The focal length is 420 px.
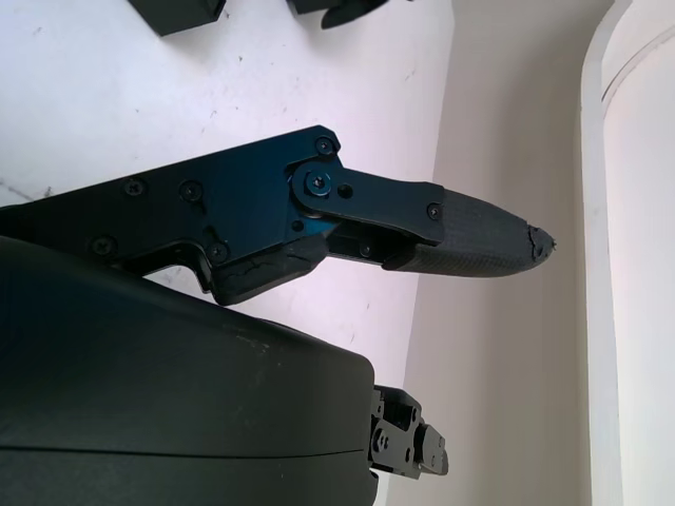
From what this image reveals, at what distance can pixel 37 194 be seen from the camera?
6.46 inches

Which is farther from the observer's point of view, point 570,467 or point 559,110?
point 559,110

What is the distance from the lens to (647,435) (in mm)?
579

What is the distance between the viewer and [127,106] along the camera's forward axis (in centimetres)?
19.4

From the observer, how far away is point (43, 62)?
6.40 inches

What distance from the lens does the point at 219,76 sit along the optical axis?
0.807 ft

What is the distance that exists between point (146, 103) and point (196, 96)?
34mm

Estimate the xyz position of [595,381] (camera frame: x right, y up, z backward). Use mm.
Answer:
(330, -169, -545)

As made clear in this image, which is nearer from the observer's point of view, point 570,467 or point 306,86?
point 306,86

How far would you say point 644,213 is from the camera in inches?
27.25

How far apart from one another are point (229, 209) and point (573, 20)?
3.388 ft

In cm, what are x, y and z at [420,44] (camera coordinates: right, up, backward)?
(11.0, 31.2, -61.5)

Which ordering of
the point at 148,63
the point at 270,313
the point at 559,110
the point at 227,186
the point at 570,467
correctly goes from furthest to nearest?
the point at 559,110, the point at 570,467, the point at 270,313, the point at 148,63, the point at 227,186

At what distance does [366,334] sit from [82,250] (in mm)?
435

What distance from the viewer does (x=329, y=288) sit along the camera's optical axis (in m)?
0.394

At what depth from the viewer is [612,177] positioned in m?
0.726

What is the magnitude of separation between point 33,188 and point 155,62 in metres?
0.087

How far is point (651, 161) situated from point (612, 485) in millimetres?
543

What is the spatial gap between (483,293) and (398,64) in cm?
36.4

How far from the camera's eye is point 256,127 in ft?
0.920

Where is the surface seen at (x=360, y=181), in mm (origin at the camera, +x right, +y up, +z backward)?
(3, 16, -91)

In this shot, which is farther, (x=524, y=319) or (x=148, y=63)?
(x=524, y=319)

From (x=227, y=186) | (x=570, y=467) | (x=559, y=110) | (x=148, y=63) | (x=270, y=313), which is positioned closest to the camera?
(x=227, y=186)
